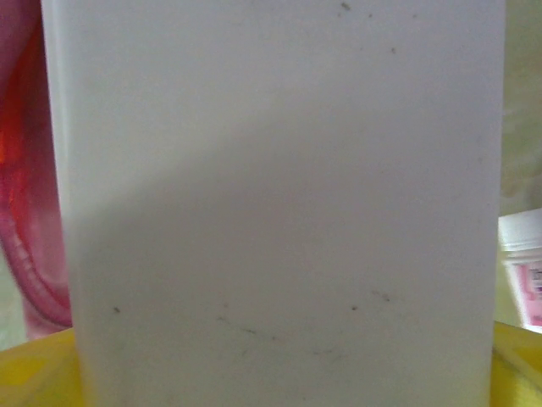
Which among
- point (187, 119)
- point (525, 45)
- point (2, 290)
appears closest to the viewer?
point (187, 119)

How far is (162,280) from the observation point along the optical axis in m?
0.063

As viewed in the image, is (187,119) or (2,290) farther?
(2,290)

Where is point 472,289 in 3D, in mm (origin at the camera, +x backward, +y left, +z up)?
(-63, -39, -17)

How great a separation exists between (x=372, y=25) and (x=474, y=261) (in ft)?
0.158

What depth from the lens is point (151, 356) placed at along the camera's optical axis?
0.063 m

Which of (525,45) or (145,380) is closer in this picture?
(145,380)

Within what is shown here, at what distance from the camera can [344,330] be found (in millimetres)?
64

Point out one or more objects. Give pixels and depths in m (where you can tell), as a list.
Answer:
- white box (279, 195): 0.062 m
- pink bag (30, 212)

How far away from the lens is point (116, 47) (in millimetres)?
59

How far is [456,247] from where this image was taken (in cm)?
6.2

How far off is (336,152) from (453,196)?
0.077ft

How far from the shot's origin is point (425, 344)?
0.064 metres

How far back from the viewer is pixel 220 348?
0.211 feet

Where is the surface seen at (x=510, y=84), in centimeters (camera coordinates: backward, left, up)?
(-16.5, -12.0, 6.1)

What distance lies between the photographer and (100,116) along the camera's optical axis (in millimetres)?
60

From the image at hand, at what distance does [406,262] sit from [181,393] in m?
0.051

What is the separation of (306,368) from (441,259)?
0.034m
